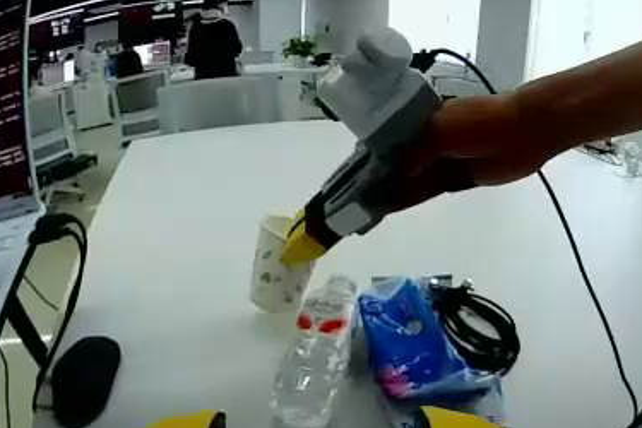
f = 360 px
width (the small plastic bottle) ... 1.8 inches
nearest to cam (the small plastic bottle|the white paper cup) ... the small plastic bottle
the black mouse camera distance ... 10.4 inches
